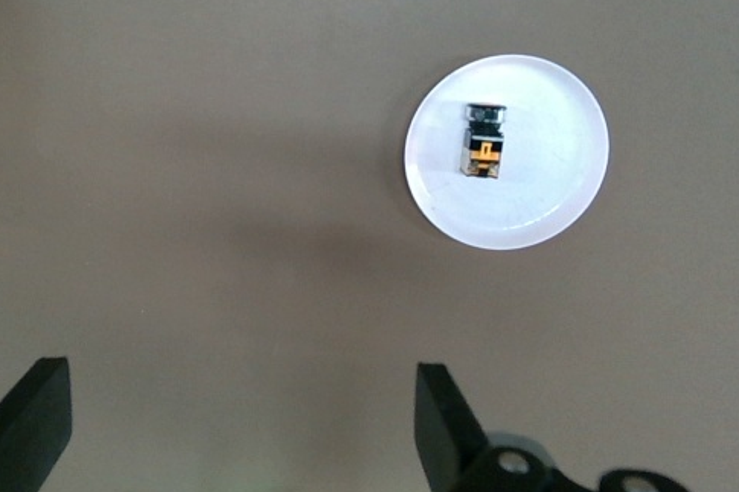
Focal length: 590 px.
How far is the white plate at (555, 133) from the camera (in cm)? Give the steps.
Actual span ~ 18.6 cm
Edges: (434, 224), (579, 79)
Apparent span = sqrt((579 - 434)**2 + (224 - 79)**2) = 205 px
Distance = focal length * actual span / apparent span = 590 * 18.6 / 205 = 53.5 cm
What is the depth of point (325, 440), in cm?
64.7
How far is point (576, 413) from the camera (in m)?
0.612
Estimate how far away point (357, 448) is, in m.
0.645
